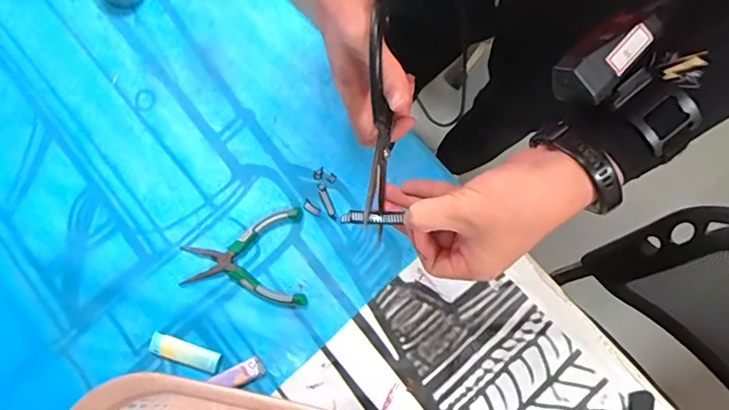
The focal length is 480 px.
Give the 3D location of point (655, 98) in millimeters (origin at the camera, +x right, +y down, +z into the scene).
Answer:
(180, -66, 300)

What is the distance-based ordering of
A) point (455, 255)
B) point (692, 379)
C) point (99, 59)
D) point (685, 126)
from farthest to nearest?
point (692, 379)
point (99, 59)
point (455, 255)
point (685, 126)

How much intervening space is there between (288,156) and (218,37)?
0.628 feet

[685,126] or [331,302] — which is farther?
[331,302]

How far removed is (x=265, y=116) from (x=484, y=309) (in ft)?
1.156

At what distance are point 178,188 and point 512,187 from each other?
42.8 centimetres

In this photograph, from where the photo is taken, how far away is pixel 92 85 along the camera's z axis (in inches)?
24.68

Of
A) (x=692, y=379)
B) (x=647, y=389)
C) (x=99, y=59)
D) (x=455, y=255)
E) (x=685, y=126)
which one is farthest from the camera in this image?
(x=692, y=379)

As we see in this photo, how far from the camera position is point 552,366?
0.535 m

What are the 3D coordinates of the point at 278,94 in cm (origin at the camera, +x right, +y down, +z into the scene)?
(-10.9, -14.0, 61.3)

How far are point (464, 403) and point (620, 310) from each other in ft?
2.657

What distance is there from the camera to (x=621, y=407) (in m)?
0.523

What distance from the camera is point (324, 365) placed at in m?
0.543

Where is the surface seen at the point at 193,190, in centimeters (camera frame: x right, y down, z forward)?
(-21.0, -1.8, 59.3)

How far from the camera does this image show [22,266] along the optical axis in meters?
0.575

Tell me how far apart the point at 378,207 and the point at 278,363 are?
0.259 meters

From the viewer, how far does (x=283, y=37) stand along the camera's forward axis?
62.9 cm

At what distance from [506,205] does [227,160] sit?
39.0cm

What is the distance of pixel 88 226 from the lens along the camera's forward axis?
58.7cm

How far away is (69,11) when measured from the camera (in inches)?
25.19

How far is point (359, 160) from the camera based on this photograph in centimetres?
59.7

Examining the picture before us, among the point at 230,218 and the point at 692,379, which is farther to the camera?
the point at 692,379
